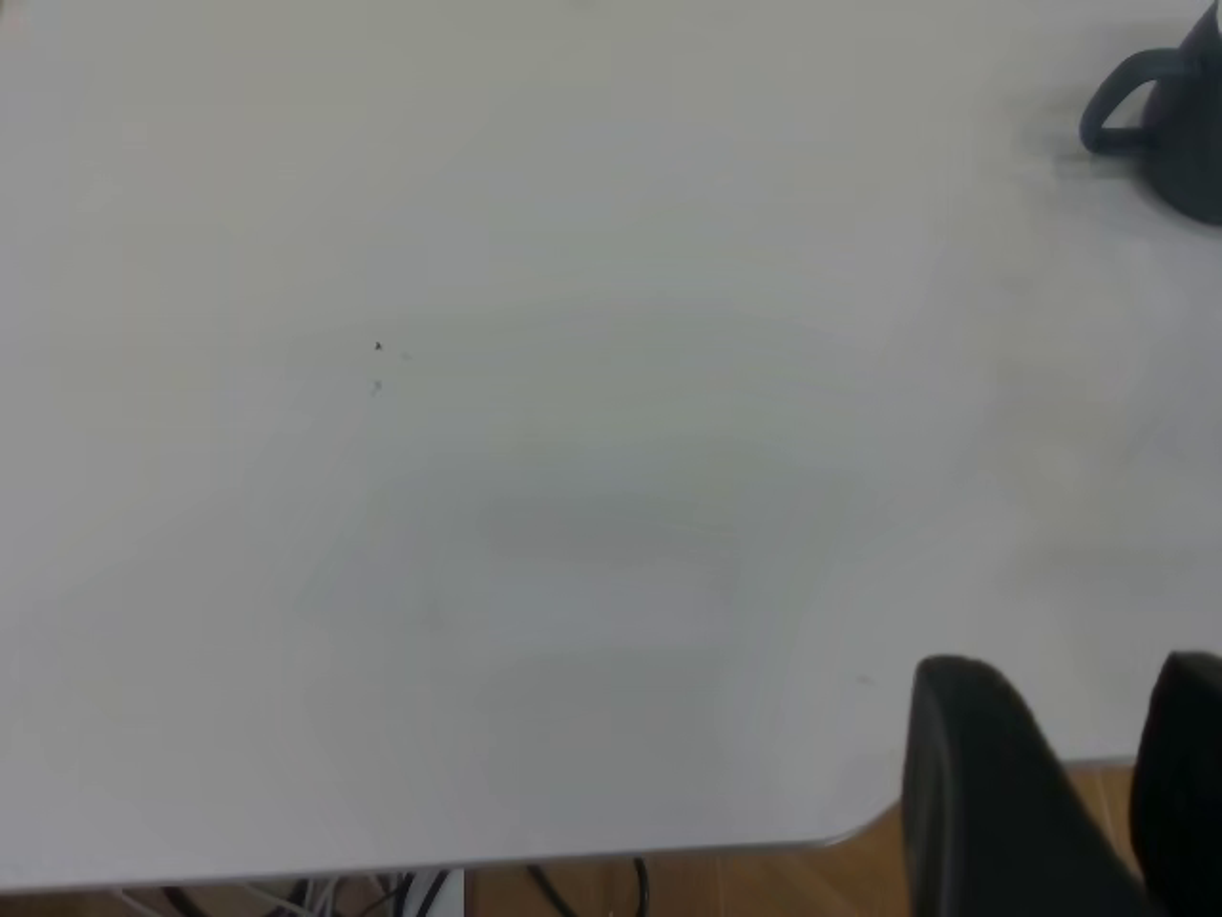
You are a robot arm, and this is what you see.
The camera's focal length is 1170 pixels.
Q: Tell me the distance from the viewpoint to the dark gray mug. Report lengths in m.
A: That's 0.547 m.
